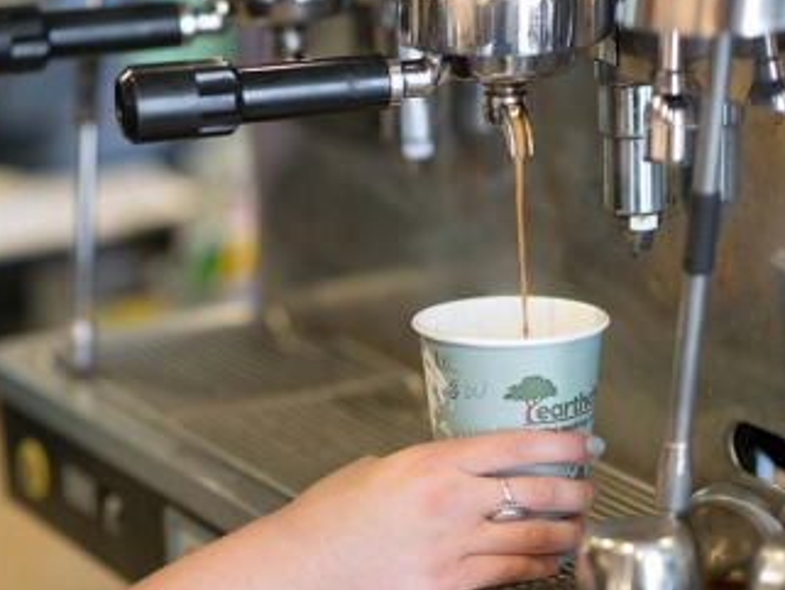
Query: how far apart the teal paper cup near (512, 368) and the steam wand near (695, 290)
In meters, please. Number only.
Result: 0.15
Query: Which one is more distant from the lens: the teal paper cup near (512, 368) or the spot at pixel (311, 302)?
Result: spot at pixel (311, 302)
Query: Estimate the camera's range to the spot at pixel (407, 503). In meters, please. Number only.
Result: 1.23
Query: Which sits in front relative to the camera, the steam wand near (695, 290) or the spot at pixel (759, 292)?
Result: steam wand near (695, 290)
Query: What's the depth of the spot at pixel (747, 162) in this frame? In meters, please. Number only.
Result: 1.32
Query: The spot at pixel (759, 292) to the spot at pixel (311, 302), how far? In meters, please. Number only.
Result: 0.51
